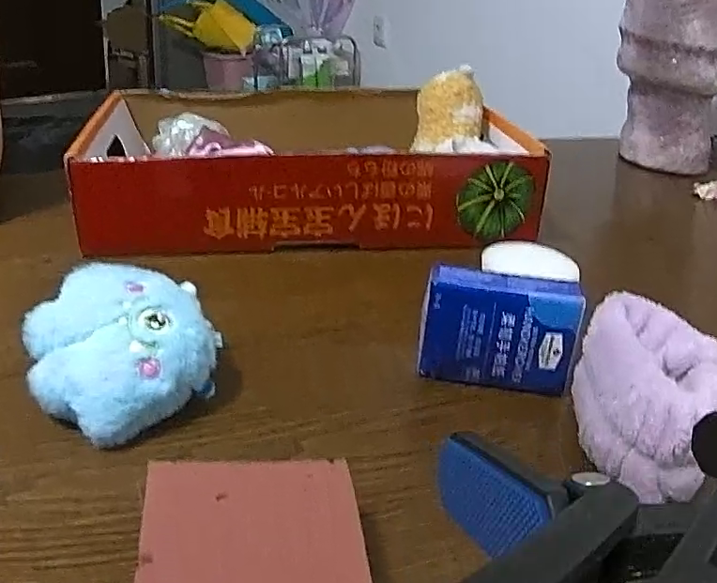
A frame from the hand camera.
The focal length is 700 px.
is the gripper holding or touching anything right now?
No, it doesn't appear to be holding anything.
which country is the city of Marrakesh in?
Morocco
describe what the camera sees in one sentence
A brown wooden table with a light blue plush toy, a dark blue packet, a fuzzy lilac item and a flat pink square in front of an open red cardboard box, with part of a gripper at the lower right.
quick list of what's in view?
red box, light blue plush, blue packet, white rounded object, fuzzy lilac item, pink square, yellow fuzzy item, gripper
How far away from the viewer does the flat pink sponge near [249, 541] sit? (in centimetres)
20.8 cm.
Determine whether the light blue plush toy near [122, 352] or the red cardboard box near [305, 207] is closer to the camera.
The light blue plush toy.
